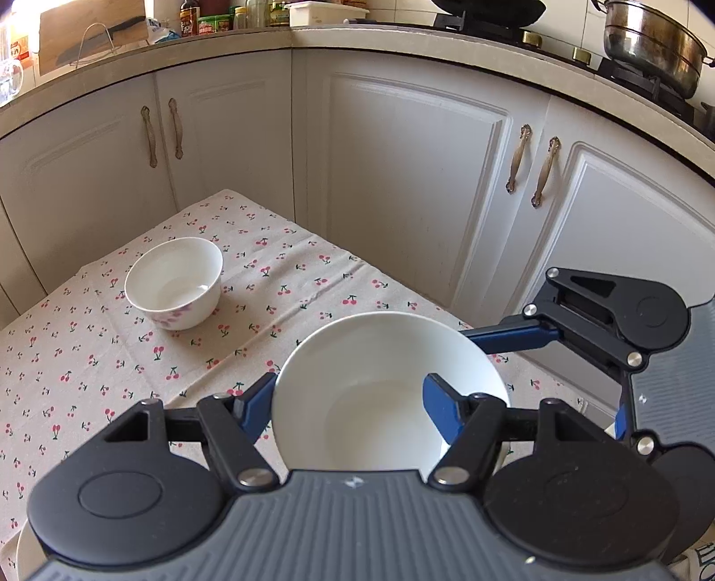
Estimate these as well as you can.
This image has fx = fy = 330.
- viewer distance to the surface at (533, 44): 16.3 in
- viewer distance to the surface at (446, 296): 33.0 in
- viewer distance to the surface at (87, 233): 20.5 in
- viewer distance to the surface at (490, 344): 6.3 in
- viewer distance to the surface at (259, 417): 4.6 in
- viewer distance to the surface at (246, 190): 32.9 in
